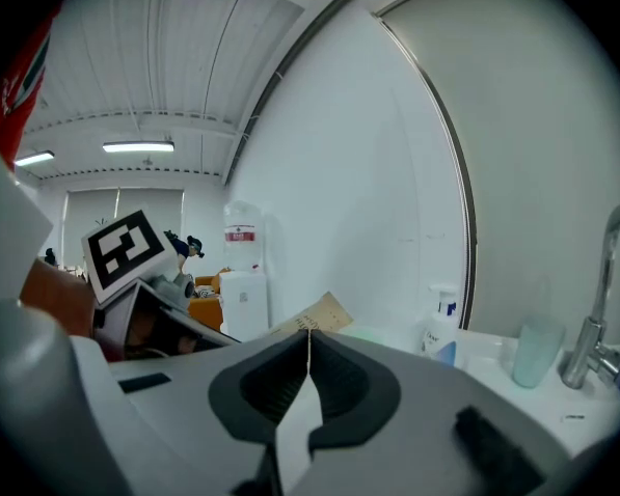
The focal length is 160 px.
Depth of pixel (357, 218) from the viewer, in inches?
18.7 inches.

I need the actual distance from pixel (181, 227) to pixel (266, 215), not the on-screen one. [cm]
331.1 centimeters.

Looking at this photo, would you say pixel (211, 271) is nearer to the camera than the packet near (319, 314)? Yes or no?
No.

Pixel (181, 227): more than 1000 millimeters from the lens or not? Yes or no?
Yes.

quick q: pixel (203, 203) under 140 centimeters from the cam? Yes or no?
No.

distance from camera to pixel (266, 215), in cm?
117.5 centimeters.

